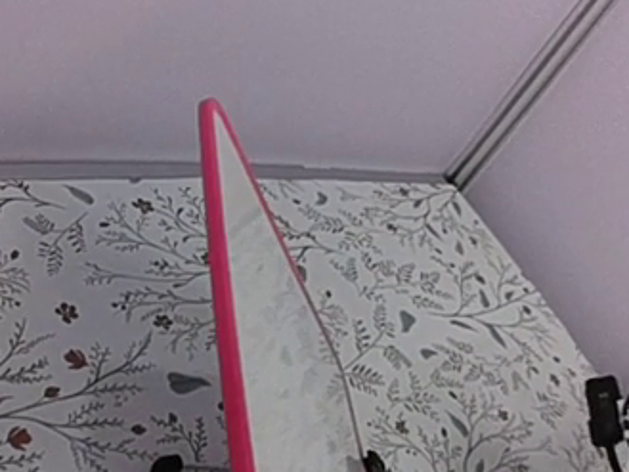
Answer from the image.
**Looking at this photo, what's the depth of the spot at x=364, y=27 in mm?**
635 mm, roughly.

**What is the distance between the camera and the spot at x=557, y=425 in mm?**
That's 638 mm.

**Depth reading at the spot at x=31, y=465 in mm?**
Maybe 345 mm.

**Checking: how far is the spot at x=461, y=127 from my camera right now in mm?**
That's 885 mm.

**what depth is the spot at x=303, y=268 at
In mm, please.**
I'd say 606 mm.

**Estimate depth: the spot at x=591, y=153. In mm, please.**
The depth is 816 mm.

